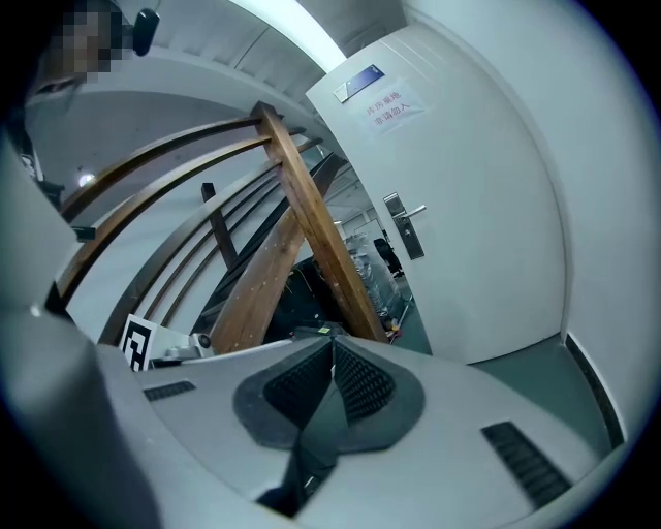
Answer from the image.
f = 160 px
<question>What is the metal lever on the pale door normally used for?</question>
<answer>Opening the door</answer>
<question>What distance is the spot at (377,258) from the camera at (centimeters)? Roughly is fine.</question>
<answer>Around 166 centimetres.</answer>
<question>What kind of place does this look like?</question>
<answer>It looks like an indoor room or workspace with white walls, a pale door and a wooden railed structure.</answer>
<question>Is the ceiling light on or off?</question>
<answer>It is on</answer>
